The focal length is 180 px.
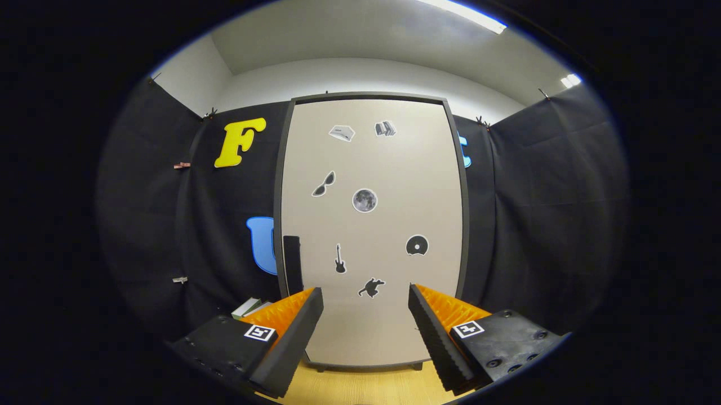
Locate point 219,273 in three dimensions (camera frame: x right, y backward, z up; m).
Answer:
(-0.701, -0.633, -0.353)

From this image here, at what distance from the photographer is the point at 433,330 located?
0.080 m

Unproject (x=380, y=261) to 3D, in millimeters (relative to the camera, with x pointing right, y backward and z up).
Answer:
(27, -307, -102)

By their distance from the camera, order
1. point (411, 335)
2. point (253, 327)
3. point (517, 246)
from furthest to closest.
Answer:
point (517, 246) → point (411, 335) → point (253, 327)

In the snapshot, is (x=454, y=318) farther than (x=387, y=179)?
No

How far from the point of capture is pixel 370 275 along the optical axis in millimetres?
306

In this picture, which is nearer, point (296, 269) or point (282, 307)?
point (282, 307)

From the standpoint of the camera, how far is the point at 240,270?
658 mm

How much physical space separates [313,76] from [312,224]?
110.2 cm

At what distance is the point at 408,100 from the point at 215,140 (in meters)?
0.988

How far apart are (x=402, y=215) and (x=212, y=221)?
86.3 cm

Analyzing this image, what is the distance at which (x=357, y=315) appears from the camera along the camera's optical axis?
300 millimetres

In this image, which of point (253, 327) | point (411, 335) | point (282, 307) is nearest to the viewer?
point (253, 327)

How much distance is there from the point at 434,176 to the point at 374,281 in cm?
24.3

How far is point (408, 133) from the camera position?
32.3cm

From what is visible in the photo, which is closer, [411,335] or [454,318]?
[454,318]

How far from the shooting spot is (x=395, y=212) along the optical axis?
312 mm

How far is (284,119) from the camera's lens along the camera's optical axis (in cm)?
73.8

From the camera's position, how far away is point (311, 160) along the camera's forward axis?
1.059 feet

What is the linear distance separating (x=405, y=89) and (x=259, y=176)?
96.3 cm

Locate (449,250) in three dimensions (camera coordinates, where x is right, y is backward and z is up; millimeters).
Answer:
(155, -304, -85)

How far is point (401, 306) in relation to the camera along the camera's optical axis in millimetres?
300

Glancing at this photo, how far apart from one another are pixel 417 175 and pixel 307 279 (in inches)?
11.63
